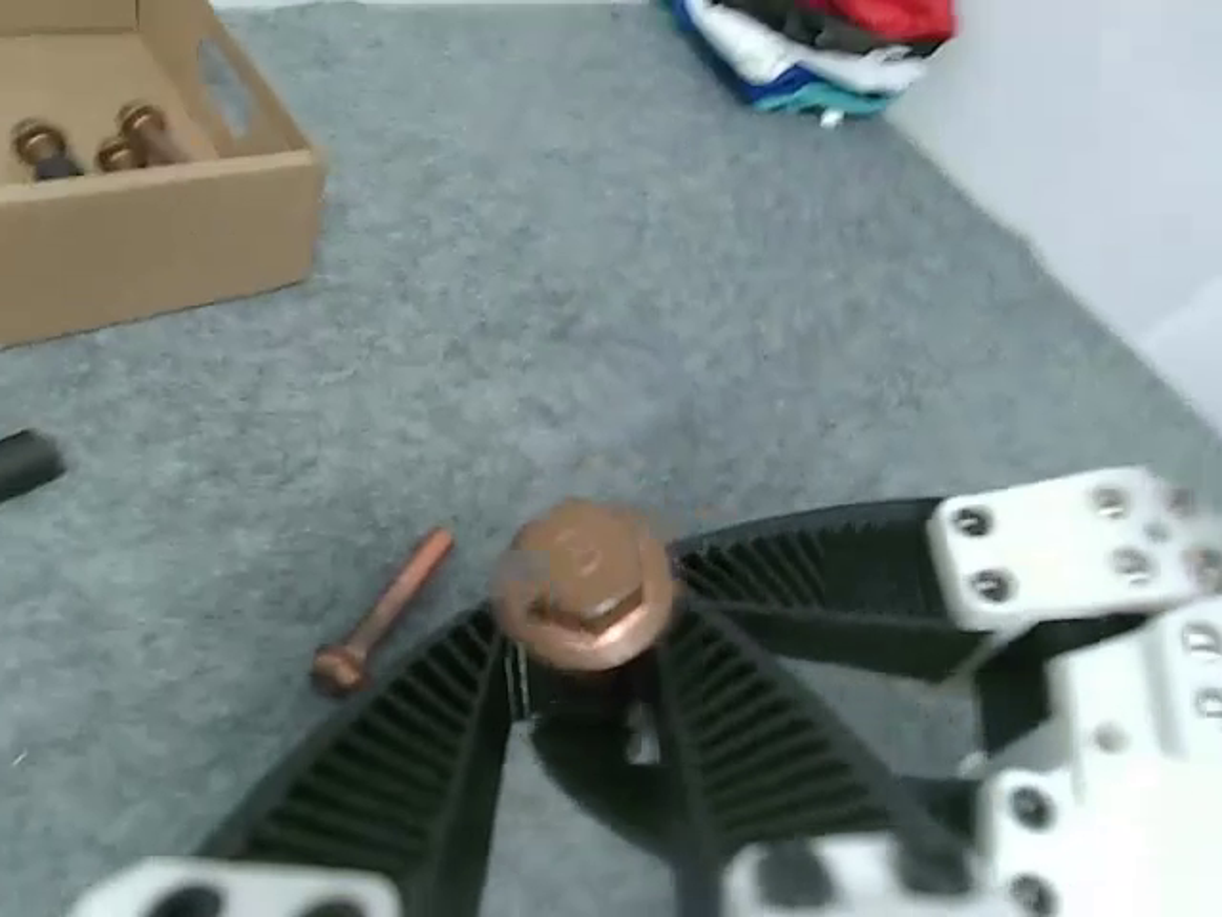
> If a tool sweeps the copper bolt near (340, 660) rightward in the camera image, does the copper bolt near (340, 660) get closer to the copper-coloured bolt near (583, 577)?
yes
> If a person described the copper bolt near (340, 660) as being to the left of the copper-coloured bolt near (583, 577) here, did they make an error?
no
